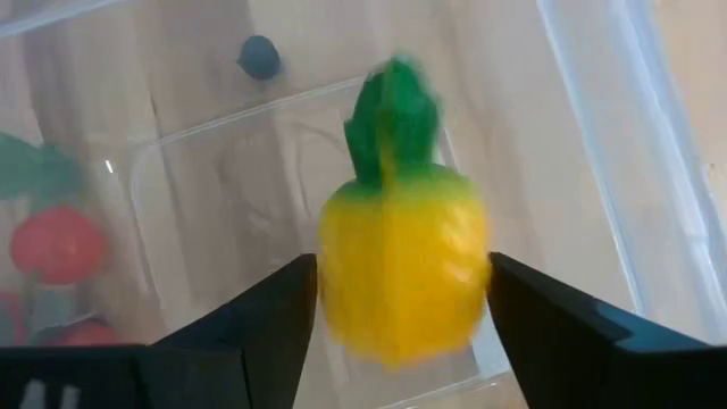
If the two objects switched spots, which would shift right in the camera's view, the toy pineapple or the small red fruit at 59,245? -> the small red fruit
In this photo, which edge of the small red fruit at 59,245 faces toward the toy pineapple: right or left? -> right
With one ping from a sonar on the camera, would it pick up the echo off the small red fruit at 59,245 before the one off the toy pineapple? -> no
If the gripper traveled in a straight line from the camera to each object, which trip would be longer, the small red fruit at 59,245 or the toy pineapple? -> the small red fruit
